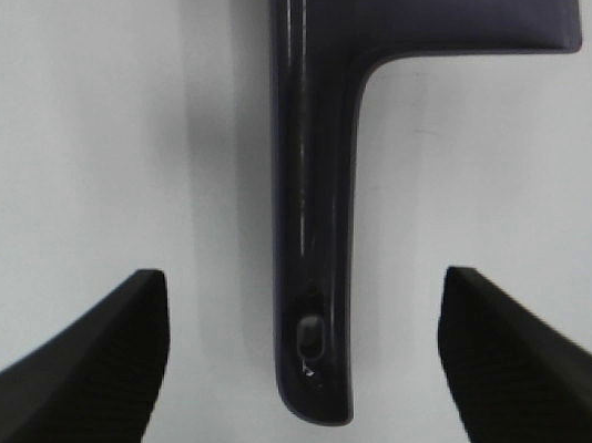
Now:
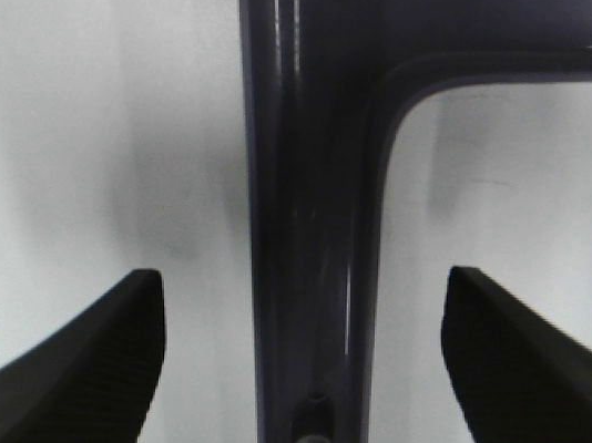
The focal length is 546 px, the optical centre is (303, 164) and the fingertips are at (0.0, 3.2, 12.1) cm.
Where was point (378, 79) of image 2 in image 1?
[350, 62]
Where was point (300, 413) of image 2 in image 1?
[300, 302]
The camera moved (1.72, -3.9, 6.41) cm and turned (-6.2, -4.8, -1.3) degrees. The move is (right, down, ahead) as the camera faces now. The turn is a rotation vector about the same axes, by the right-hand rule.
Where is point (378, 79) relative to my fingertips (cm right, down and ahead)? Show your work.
Match in image 1: (350, 62)
Lens distortion: small
With the camera's turn undone = (350, 62) rotated by (6.2, 4.8, 1.3) degrees = (402, -1)
Shift in y = -1 - 79 = -80 px
Pixels from centre = -1 - 164 = -165 px
Depth = (focal length × move down - pixels from centre × move ahead) / shift = (546 × (-3.9) - (-165) × 6.41) / (-80) = (-2129.4 - (-1057.65)) / (-80) = -1071.75 / (-80) = 13.4 cm
Right of the camera = (x - centre x) × depth / focal length = (378 - 303) × 13.4 / 546 = 1.8 cm
Down from the camera = (y - centre y) × depth / focal length = (79 - 164) × 13.4 / 546 = -2.1 cm
From the fingertips = (right, down, depth) - fingertips = (1.8, -2.1, 13.4) - (0.0, 3.2, 12.1) = (1.8, -5.3, 1.3) cm
Would closing now pinch that exact spot? no
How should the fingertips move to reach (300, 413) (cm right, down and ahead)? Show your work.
Match in image 1: (300, 302)
Lens distortion: small
With the camera's turn undone = (300, 302) rotated by (6.2, 4.8, 1.3) degrees = (343, 241)
Shift in y = 241 - 413 = -172 px
Pixels from centre = 241 - 164 = 77 px
Depth = (focal length × move down - pixels from centre × move ahead) / shift = (546 × (-3.9) - 77 × 6.41) / (-172) = (-2129.4 - 493.57) / (-172) = -2622.97 / (-172) = 15.2 cm
Right of the camera = (x - centre x) × depth / focal length = (300 - 303) × 15.2 / 546 = -0.1 cm
Down from the camera = (y - centre y) × depth / focal length = (413 - 164) × 15.2 / 546 = 6.9 cm
From the fingertips = (right, down, depth) - fingertips = (-0.1, 6.9, 15.2) - (0.0, 3.2, 12.1) = (-0.1, 3.7, 3.1) cm
Would closing now pinch that exact spot? no
